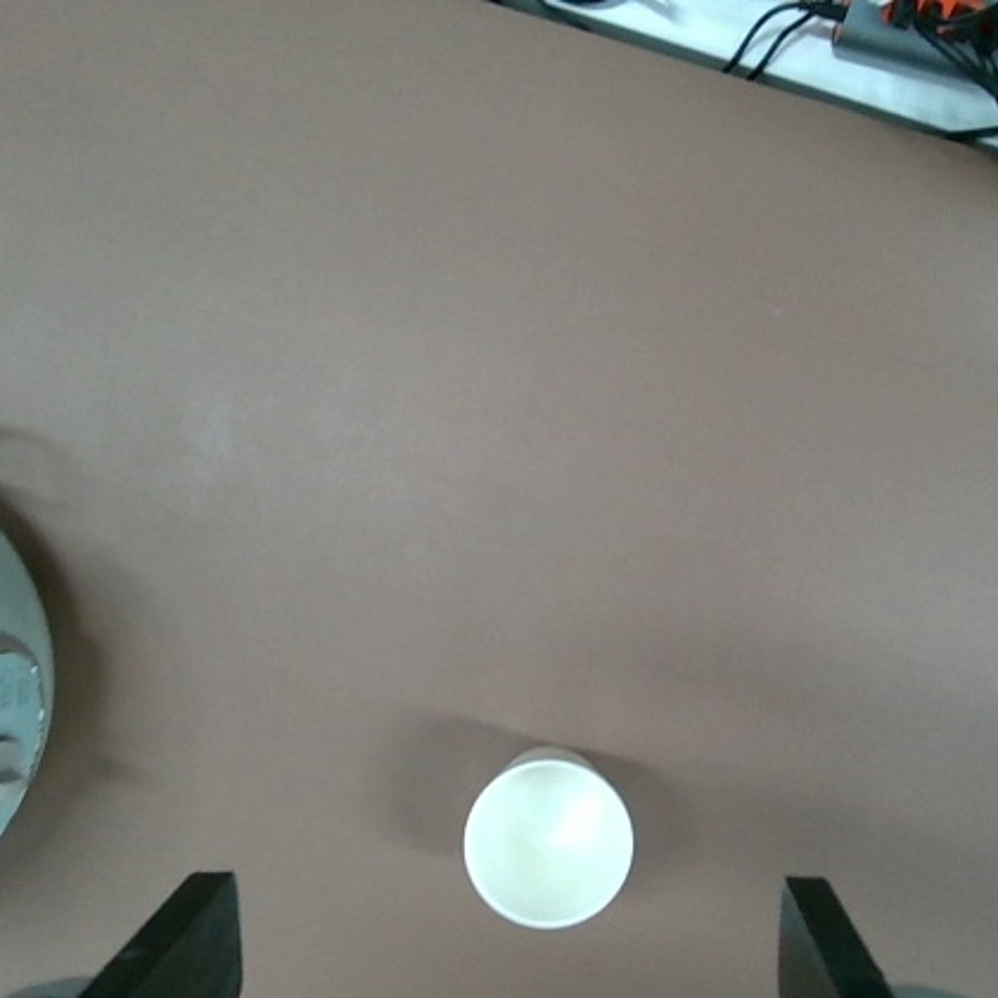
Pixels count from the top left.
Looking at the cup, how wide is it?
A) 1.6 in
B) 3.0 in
B)
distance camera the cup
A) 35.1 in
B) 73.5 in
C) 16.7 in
C)
